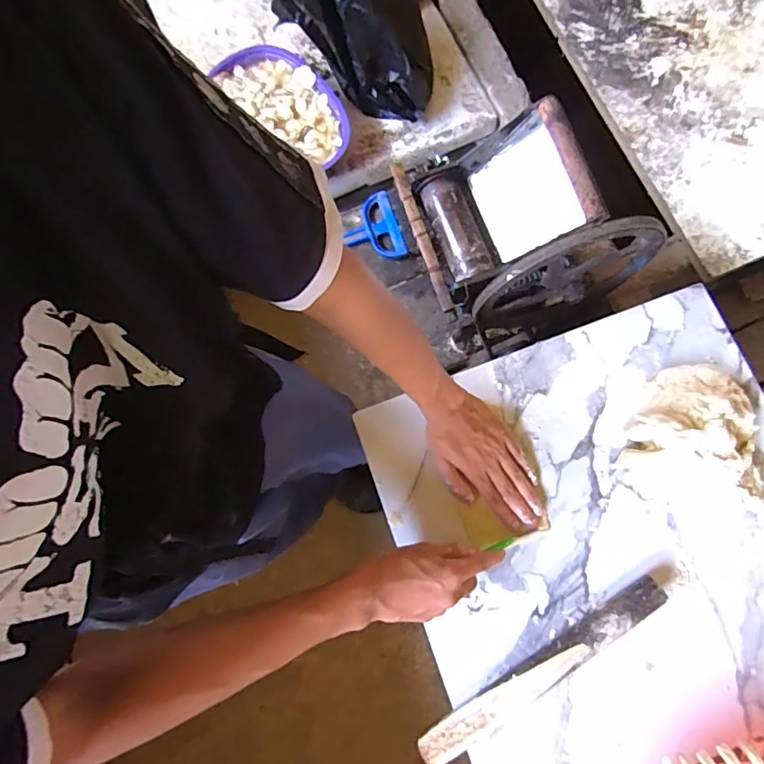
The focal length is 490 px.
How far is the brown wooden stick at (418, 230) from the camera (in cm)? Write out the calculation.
Edge pixels: (394, 162), (450, 315)
Actual span ≈ 22.3 cm
Span in pixels = √((450 - 394)² + (315 - 162)²) = 163 px
Distance = focal length · actual span / span in pixels = 490 · 22.3 / 163 = 67.0 cm
